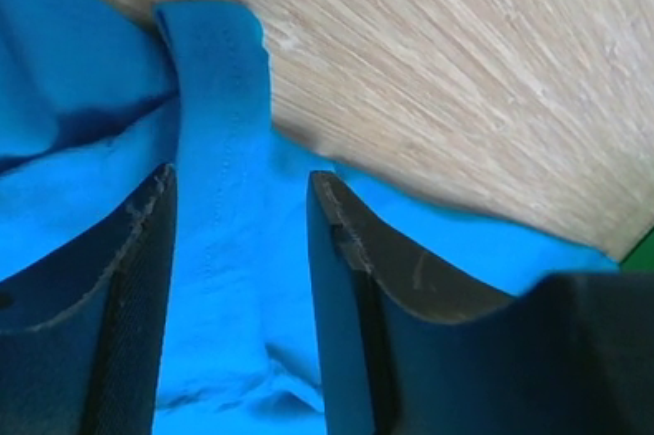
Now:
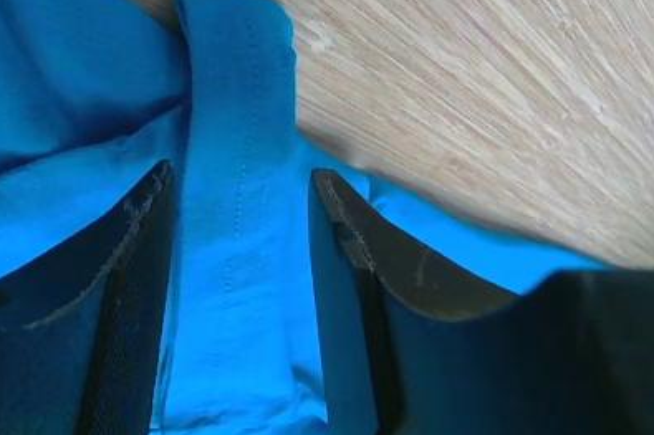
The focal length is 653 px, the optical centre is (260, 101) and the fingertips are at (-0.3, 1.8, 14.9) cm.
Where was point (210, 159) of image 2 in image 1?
[196, 157]
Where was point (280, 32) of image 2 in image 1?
[253, 35]
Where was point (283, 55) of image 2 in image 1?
[258, 57]
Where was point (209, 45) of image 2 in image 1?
[191, 51]
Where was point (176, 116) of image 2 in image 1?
[159, 116]
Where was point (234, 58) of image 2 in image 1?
[214, 62]
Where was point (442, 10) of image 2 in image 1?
[400, 8]
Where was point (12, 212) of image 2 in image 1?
[7, 211]
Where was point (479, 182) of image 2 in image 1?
[434, 164]
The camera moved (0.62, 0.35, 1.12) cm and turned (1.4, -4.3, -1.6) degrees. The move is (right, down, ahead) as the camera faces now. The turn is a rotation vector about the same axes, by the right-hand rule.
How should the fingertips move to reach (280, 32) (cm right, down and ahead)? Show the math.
Match in image 1: (253, 35)
Lens distortion: small
With the camera's turn undone = (253, 35) rotated by (-1.4, 4.3, 1.6) degrees = (304, 51)
Shift in x = 304 - 280 = 24 px
Pixels from centre = 304 - 260 = 44 px
Depth = (focal length * move right - pixels from centre * move ahead) / shift = (653 * 0.62 - 44 * 1.12) / 24 = (404.86 - 49.28) / 24 = 355.58 / 24 = 14.8 cm
Right of the camera = (x - centre x) * depth / focal length = (280 - 260) * 14.8 / 653 = 0.5 cm
Down from the camera = (y - centre y) * depth / focal length = (32 - 101) * 14.8 / 653 = -1.6 cm
From the fingertips = (right, down, depth) - fingertips = (0.5, -1.6, 14.8) - (-0.3, 1.8, 14.9) = (0.8, -3.4, -0.1) cm
Would closing now pinch that exact spot? no
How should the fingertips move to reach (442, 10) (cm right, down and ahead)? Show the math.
Match in image 1: (400, 8)
Lens distortion: small
With the camera's turn undone = (400, 8) rotated by (-1.4, 4.3, 1.6) degrees = (454, 27)
Shift in y = 27 - 10 = 17 px
Pixels from centre = 27 - 101 = -74 px
Depth = (focal length * move down - pixels from centre * move ahead) / shift = (653 * 0.35 - (-74) * 1.12) / 17 = (228.55 - (-82.88)) / 17 = 311.43 / 17 = 18.3 cm
Right of the camera = (x - centre x) * depth / focal length = (442 - 260) * 18.3 / 653 = 5.1 cm
Down from the camera = (y - centre y) * depth / focal length = (10 - 101) * 18.3 / 653 = -2.6 cm
From the fingertips = (right, down, depth) - fingertips = (5.1, -2.6, 18.3) - (-0.3, 1.8, 14.9) = (5.4, -4.4, 3.4) cm
Would closing now pinch that exact spot? no
